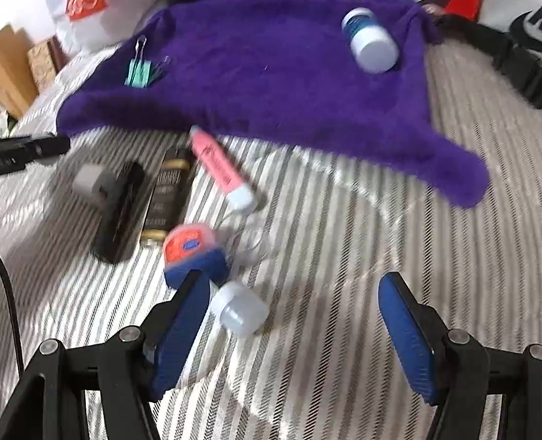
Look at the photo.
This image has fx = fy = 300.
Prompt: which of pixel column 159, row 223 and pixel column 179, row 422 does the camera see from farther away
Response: pixel column 159, row 223

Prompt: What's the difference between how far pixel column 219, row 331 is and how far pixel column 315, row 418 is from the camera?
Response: approx. 3.0 centimeters

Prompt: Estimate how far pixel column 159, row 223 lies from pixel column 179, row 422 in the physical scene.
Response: approx. 12.0 centimeters

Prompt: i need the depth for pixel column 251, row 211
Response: approx. 18.3 centimeters

